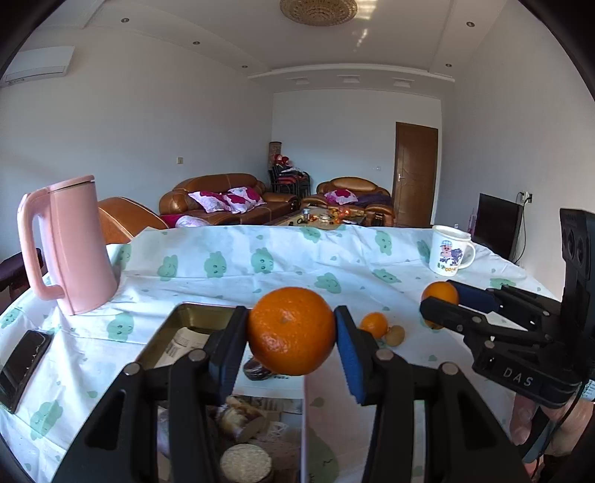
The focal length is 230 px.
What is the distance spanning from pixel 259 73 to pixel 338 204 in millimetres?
2923

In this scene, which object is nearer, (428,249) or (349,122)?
(428,249)

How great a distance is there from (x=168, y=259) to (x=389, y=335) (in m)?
0.407

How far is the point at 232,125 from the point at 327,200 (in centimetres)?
207.6

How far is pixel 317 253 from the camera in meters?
0.474

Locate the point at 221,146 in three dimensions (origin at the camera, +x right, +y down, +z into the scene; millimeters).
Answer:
(-1122, -1718, 3230)

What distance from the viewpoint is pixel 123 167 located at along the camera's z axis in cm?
181.5

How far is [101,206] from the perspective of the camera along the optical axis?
1.006 meters

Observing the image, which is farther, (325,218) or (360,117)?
(360,117)

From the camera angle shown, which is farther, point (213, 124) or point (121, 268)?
point (213, 124)

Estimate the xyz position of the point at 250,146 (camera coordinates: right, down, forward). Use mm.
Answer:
(-771, -2054, 3948)

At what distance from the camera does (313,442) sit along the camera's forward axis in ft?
0.452

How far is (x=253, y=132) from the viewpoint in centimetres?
390.4

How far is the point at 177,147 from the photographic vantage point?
2.471 m

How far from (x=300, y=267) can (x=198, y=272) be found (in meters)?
0.200

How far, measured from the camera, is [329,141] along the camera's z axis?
415.3 cm

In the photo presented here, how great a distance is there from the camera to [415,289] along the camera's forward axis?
37.3cm
